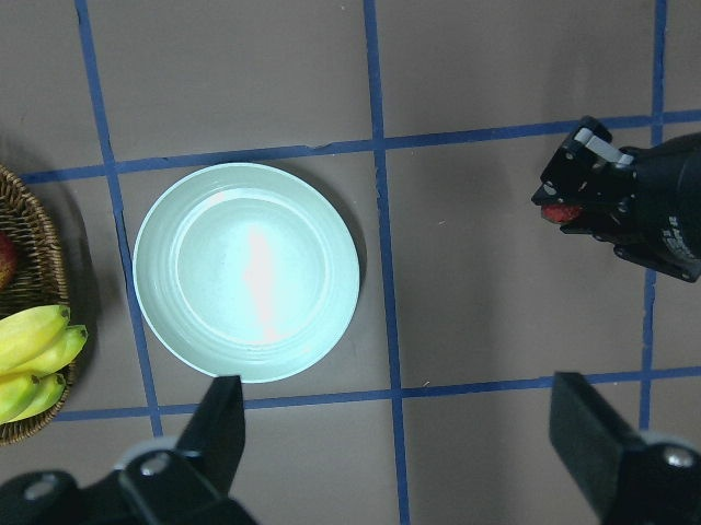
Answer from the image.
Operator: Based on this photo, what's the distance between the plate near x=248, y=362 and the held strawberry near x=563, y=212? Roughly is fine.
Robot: 301 mm.
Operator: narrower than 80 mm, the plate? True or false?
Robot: False.
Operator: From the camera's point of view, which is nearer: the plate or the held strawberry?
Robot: The held strawberry.
